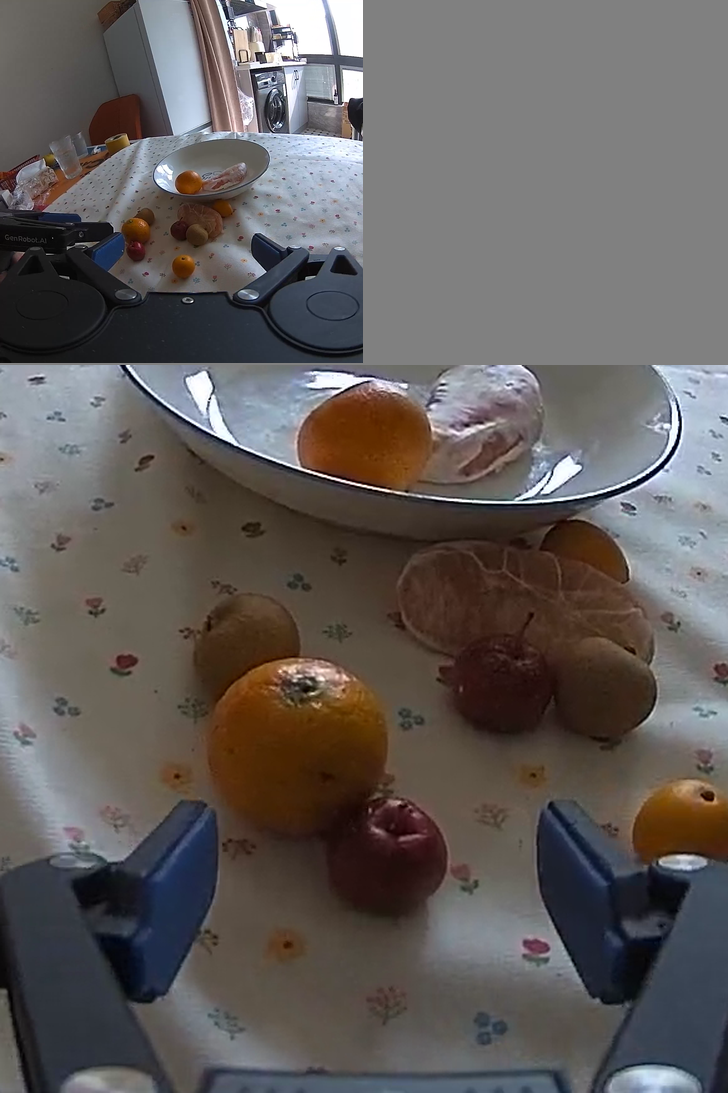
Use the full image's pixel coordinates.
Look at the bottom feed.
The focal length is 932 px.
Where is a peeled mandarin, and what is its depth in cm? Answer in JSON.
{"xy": [518, 598], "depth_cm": 25.8}
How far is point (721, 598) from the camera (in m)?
0.307
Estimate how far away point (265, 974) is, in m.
0.175
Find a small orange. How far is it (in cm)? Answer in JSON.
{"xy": [687, 823], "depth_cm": 19.8}
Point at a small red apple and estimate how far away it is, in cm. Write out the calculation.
Position in the image: (390, 851)
Opposite edges: (344, 901), (429, 816)
Apparent span = √((429 − 344)² + (901 − 816)²) = 120 px
Real span ≈ 2.6 cm
Depth = focal length × real span / apparent span = 932 × 2.6 / 120 = 20.2 cm
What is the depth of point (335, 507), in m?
0.261
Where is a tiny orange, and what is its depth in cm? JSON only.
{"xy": [587, 547], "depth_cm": 28.2}
